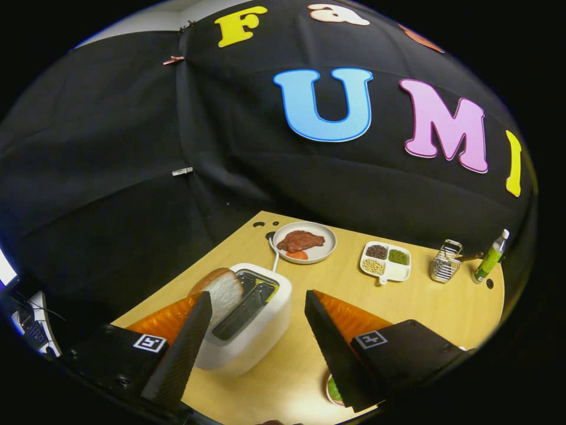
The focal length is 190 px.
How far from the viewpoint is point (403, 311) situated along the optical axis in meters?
0.338

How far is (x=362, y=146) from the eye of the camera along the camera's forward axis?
21.50 inches

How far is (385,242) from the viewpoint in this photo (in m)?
0.592

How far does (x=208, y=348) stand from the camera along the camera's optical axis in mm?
162

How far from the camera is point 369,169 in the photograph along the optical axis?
22.61 inches

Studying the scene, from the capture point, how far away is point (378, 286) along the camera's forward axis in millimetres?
426

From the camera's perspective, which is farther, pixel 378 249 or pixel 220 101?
pixel 220 101

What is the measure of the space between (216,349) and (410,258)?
563 mm

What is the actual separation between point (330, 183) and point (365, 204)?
0.152 metres

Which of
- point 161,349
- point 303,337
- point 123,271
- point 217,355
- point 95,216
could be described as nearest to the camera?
point 161,349

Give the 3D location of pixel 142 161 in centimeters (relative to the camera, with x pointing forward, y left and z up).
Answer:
(58.0, 53.4, 23.7)

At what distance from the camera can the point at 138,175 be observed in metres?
0.578

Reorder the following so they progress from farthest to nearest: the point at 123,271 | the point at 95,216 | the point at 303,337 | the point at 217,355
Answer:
the point at 123,271 > the point at 95,216 > the point at 303,337 > the point at 217,355

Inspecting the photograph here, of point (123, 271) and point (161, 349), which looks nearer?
point (161, 349)

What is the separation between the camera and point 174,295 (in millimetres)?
429

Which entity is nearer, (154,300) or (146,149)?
(154,300)

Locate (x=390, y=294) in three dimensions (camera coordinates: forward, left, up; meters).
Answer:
(0.395, -0.280, -0.231)

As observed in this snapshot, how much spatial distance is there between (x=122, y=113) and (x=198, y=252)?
2.731 feet

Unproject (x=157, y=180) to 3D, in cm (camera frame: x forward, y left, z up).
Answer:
(65.8, 50.2, 15.5)

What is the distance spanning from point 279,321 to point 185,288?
338 mm

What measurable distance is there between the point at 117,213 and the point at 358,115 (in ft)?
3.023

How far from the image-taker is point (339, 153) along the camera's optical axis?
0.594m

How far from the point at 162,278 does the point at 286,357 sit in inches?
28.89
